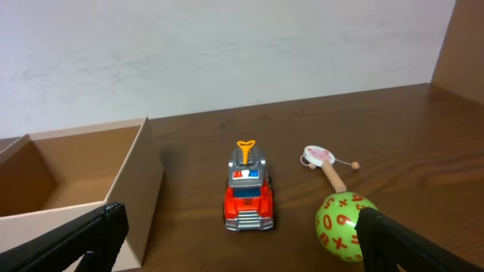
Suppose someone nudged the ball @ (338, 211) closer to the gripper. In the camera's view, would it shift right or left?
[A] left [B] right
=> [A] left
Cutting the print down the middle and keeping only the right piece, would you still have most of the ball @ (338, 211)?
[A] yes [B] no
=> [A] yes
